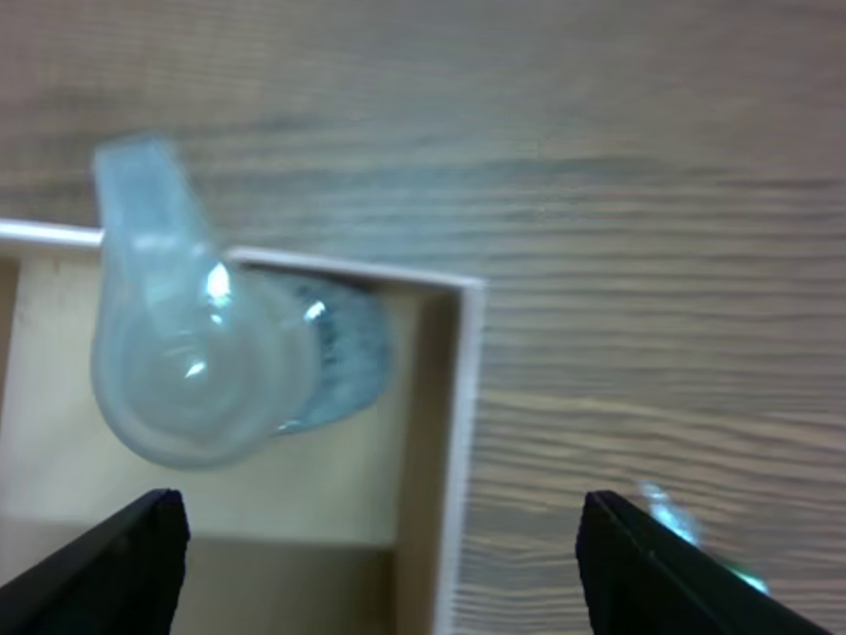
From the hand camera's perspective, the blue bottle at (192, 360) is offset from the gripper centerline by 24mm up.
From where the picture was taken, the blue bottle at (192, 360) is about 97mm away.
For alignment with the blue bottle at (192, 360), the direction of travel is left.
